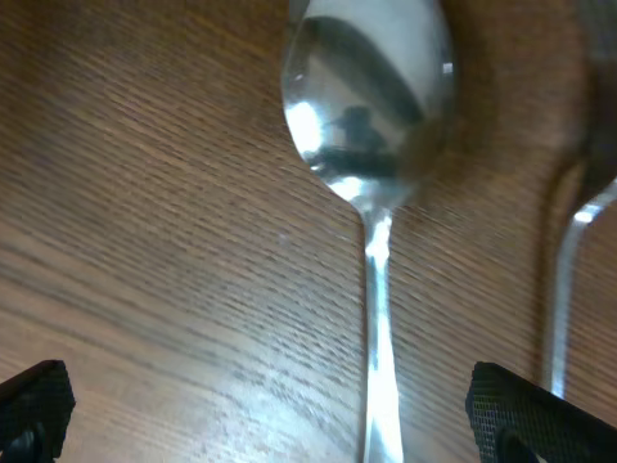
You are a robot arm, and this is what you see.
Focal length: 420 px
- Starting a slow downward pan at the top of the picture, which would a viewer see before the other: the metal utensil handle seen at (384,444) or the large metal spoon seen at (366,66)?
= the large metal spoon
- Someone ordered these by distance from the lens, farthest first: the metal utensil handle seen at (384,444), then the large metal spoon seen at (366,66). Is that wrong or correct?
= correct
